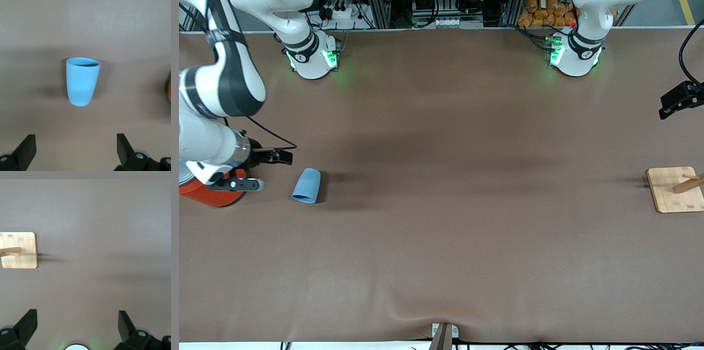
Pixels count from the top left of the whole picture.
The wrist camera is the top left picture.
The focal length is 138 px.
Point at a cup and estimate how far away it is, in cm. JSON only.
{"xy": [81, 81], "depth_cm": 29.7}
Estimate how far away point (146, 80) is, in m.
0.36
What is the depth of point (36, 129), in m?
0.42
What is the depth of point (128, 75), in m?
0.36
